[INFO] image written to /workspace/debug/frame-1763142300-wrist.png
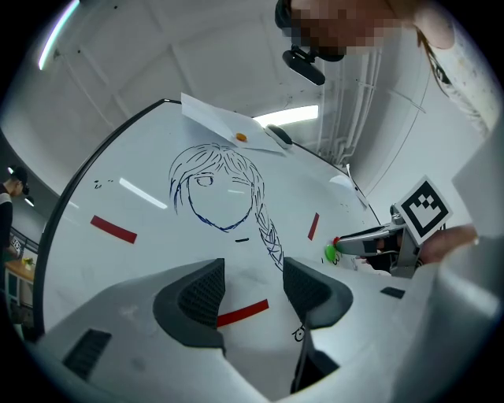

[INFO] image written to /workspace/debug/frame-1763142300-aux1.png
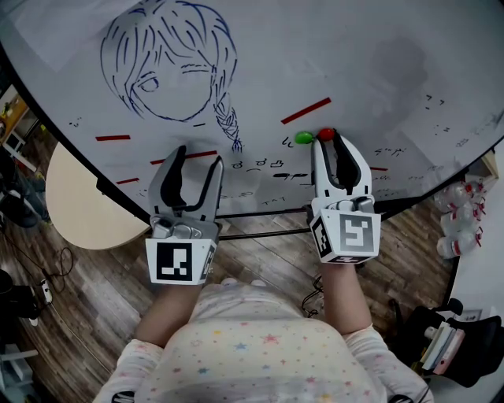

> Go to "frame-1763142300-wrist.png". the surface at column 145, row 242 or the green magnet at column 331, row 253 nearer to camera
the surface at column 145, row 242
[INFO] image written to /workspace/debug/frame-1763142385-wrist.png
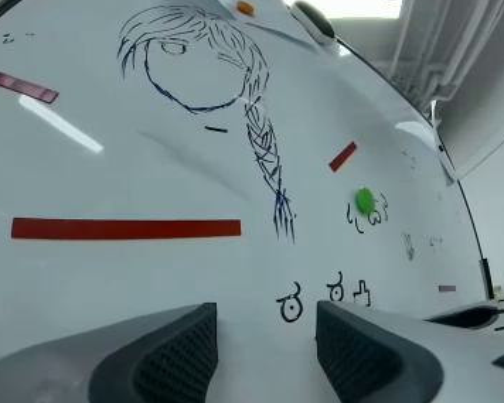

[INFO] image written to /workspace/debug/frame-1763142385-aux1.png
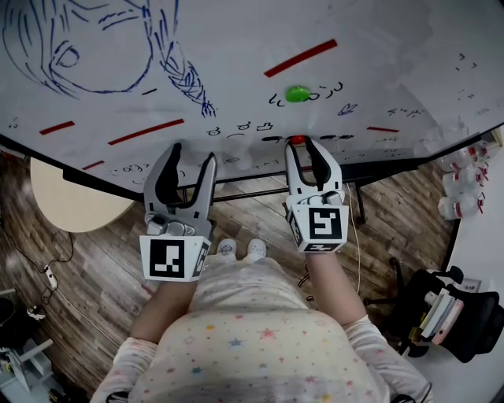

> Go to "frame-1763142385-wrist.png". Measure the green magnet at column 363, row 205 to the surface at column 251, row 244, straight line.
approximately 13.4 cm
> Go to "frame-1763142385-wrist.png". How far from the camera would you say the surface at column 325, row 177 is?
approximately 19.8 cm
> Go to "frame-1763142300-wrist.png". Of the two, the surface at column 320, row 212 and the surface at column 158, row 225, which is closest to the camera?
the surface at column 158, row 225
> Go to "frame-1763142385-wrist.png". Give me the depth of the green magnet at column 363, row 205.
approximately 20.2 cm
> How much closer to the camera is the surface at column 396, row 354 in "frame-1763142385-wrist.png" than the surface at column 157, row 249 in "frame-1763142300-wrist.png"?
4.6 cm
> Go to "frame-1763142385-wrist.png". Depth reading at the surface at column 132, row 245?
approximately 10.4 cm
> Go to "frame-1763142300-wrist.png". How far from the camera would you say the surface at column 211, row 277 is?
approximately 7.0 cm
